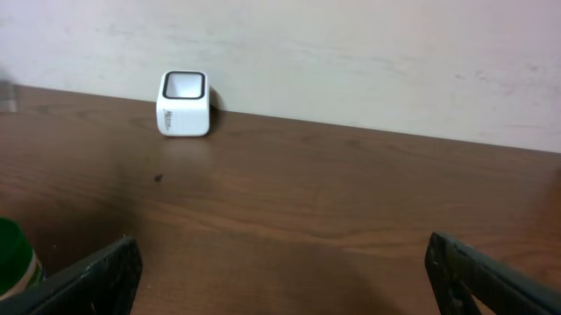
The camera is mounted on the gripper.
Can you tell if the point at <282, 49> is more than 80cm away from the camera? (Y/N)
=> N.
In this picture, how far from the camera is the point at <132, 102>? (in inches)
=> Looks like 24.2in.
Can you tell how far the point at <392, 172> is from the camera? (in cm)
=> I'd say 46.3cm.
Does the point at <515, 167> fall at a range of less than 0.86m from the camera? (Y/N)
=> Y.
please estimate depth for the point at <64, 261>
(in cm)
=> I'd say 27.2cm.
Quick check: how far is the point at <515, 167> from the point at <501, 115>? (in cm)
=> My estimate is 10.0cm.
